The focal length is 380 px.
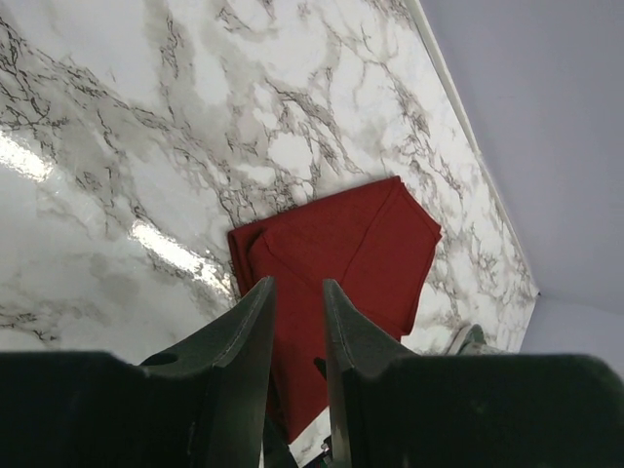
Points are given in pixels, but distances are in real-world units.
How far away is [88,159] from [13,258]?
0.252ft

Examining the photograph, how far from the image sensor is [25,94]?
0.23 metres

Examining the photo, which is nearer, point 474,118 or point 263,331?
point 263,331

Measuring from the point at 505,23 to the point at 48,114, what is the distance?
47.2cm

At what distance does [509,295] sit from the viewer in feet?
2.70

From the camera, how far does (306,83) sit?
0.37 metres

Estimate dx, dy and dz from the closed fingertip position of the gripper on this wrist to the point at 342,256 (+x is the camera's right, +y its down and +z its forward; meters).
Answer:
(0.038, 0.002, 0.279)

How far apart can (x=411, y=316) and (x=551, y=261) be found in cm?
48.4

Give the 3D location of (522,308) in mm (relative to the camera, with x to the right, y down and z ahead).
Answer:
(492, 165, 898)

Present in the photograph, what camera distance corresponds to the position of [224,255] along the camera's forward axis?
0.33 meters

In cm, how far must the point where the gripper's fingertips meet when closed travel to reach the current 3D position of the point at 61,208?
19.0

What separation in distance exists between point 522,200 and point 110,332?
2.290 feet

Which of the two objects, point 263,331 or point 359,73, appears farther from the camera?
point 359,73

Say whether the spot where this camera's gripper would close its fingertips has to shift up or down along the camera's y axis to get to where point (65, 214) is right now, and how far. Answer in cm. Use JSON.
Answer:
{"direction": "up", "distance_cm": 3.4}

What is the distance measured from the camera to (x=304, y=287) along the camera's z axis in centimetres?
39.8

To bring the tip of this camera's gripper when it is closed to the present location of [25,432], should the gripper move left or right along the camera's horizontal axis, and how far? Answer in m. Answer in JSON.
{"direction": "left", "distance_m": 0.016}

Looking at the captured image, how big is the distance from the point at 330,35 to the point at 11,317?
1.167 feet

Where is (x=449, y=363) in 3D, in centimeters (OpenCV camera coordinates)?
(1.2, 1.1, 3.3)

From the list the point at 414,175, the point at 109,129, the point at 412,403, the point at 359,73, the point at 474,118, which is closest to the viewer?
the point at 412,403

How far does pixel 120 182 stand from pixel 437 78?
43.4cm

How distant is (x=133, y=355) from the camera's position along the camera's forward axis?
0.958 feet

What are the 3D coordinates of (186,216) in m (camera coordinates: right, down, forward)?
(-0.103, -0.017, 0.306)

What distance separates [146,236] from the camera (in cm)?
28.6

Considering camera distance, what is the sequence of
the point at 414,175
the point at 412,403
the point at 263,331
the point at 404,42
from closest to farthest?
the point at 412,403 < the point at 263,331 < the point at 404,42 < the point at 414,175

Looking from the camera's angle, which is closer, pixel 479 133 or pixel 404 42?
pixel 404 42

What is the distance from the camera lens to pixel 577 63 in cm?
43.6

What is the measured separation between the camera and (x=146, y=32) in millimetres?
266
